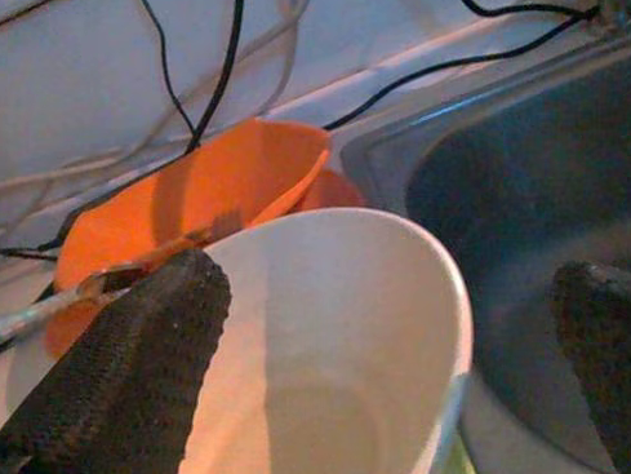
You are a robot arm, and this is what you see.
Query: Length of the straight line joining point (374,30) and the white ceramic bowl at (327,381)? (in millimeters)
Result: 367mm
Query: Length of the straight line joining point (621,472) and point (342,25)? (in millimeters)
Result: 458mm
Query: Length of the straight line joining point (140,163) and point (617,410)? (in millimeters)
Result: 495mm
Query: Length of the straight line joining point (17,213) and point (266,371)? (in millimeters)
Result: 434mm
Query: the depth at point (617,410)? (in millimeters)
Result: 78mm
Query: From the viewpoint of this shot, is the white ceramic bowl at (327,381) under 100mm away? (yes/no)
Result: No
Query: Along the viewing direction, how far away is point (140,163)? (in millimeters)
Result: 513mm
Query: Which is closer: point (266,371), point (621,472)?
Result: Point (621,472)
